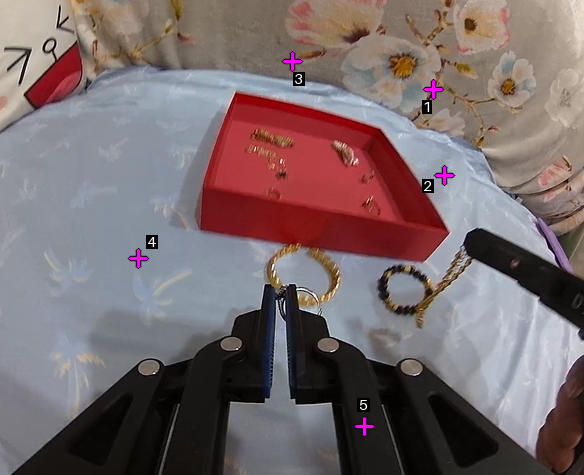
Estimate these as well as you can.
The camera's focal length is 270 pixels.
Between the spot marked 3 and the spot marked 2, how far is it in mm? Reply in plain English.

375 mm or so.

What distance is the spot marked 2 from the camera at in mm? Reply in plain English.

Roughly 429 mm.

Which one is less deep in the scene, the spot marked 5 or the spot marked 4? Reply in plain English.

The spot marked 5.

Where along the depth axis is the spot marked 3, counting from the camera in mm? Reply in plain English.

Looks like 460 mm.

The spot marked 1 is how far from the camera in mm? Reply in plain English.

Around 493 mm.

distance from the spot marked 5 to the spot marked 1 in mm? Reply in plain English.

It's about 667 mm.

